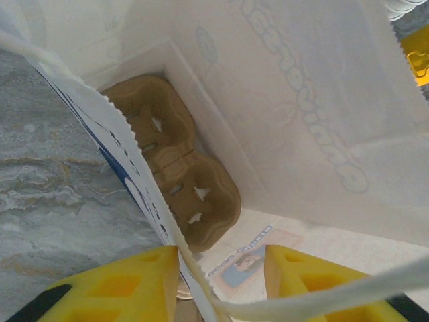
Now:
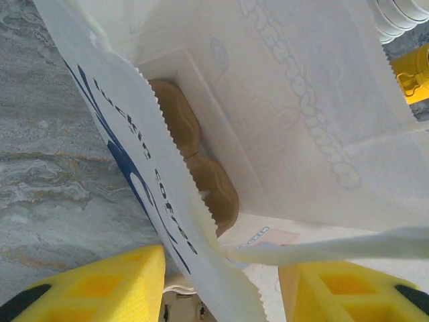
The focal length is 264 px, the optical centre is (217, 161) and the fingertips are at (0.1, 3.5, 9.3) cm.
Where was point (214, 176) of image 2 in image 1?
[212, 173]
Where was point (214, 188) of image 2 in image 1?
[214, 185]
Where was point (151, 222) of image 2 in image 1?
[149, 223]
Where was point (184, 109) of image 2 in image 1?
[176, 105]
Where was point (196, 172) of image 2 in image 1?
[194, 169]
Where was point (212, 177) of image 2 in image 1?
[211, 174]
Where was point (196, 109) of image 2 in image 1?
[189, 103]
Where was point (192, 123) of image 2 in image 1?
[186, 118]
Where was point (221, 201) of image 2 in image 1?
[222, 198]
